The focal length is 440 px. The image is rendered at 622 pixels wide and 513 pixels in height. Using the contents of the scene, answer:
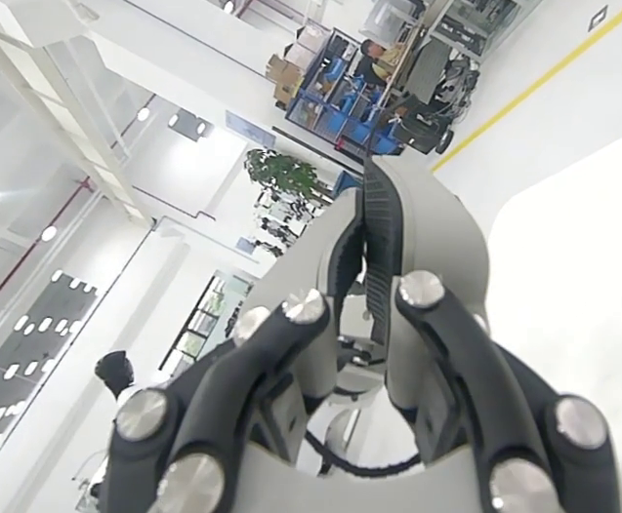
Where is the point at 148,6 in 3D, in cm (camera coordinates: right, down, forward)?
(-191.5, -302.7, 501.5)

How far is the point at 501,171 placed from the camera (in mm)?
2421

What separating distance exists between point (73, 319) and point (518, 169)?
6.748 meters

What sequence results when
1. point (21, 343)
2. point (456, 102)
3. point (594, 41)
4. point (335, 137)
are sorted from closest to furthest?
point (594, 41), point (456, 102), point (335, 137), point (21, 343)

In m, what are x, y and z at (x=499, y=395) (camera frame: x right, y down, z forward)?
(0.031, 0.022, 0.071)

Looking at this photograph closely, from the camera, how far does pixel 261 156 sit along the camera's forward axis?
5746mm

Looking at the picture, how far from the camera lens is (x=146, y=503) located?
0.235 ft

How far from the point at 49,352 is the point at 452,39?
22.346ft

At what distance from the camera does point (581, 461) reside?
2.57 inches

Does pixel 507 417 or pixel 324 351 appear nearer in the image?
pixel 507 417

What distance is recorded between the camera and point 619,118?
1552 mm

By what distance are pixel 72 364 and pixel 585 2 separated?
7418 millimetres

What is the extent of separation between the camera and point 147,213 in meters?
7.554

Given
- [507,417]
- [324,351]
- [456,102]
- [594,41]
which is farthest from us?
[456,102]

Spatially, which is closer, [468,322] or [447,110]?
[468,322]

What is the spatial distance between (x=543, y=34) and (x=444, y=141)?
1.268 meters

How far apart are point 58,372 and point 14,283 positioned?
148.0cm

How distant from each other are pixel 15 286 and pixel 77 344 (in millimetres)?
1293

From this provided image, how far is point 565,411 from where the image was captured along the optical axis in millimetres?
70

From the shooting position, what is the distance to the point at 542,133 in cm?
213.9

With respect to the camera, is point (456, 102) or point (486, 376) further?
point (456, 102)

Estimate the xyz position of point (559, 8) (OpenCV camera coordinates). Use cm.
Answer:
(173.7, -173.5, 259.8)

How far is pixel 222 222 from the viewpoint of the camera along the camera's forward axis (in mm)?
7423
